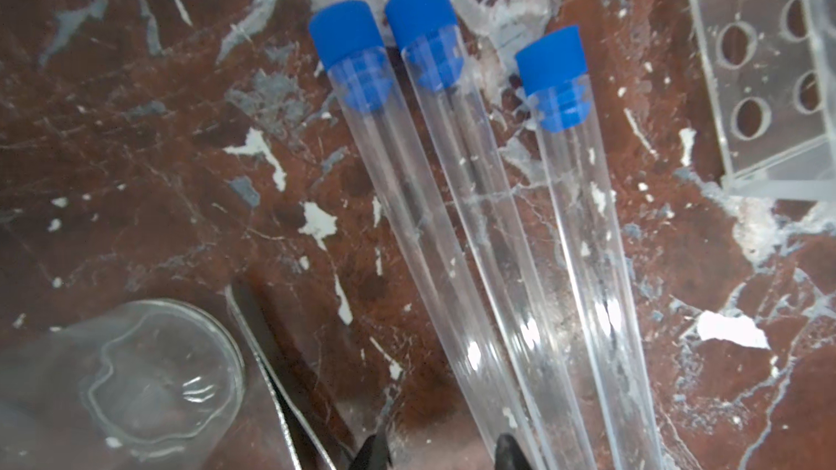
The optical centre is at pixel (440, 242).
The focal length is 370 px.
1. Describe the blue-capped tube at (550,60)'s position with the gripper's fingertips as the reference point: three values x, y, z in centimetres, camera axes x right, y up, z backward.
(2.7, 9.2, 0.4)
